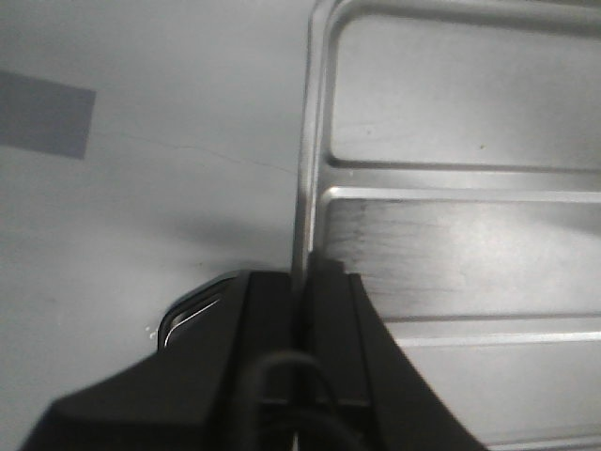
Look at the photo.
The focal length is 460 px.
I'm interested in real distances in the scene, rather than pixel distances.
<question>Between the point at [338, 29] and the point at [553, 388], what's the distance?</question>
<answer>~0.138 m</answer>
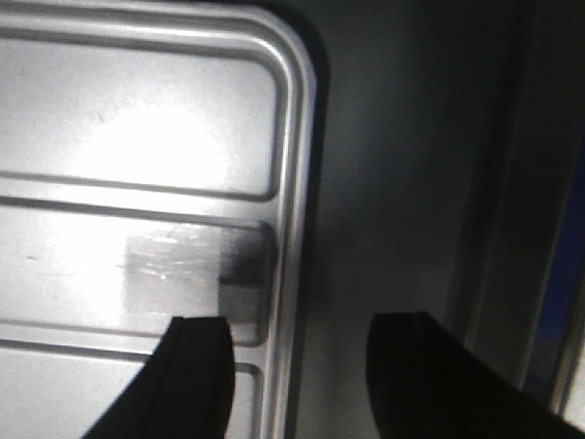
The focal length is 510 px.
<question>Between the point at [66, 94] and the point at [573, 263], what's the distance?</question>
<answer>~0.145 m</answer>
